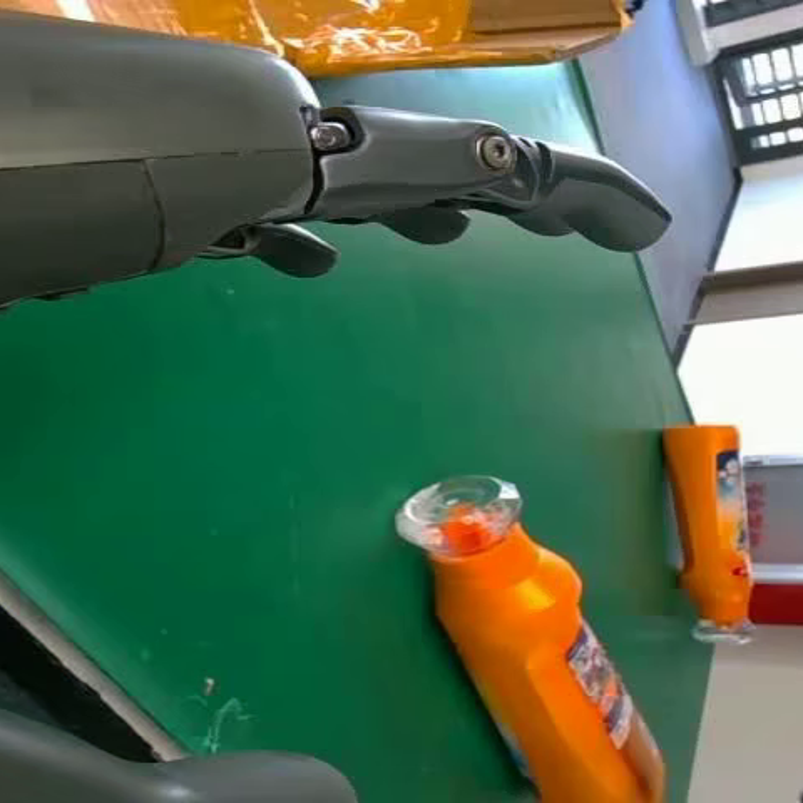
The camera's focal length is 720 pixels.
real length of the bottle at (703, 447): 18.2 cm
